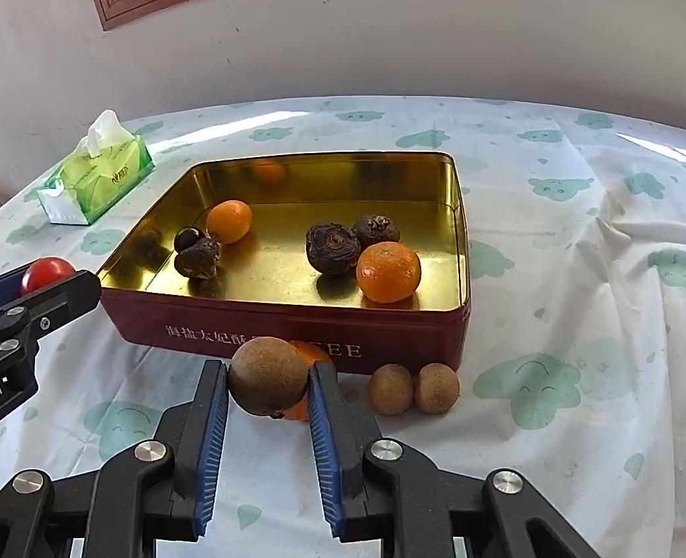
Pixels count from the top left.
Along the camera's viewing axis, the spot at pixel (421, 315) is 7.4in out.
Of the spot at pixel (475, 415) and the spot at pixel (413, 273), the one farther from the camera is the spot at pixel (413, 273).
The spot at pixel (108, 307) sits 9.3in from the camera.
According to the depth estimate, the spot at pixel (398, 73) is 25.5in from the camera.
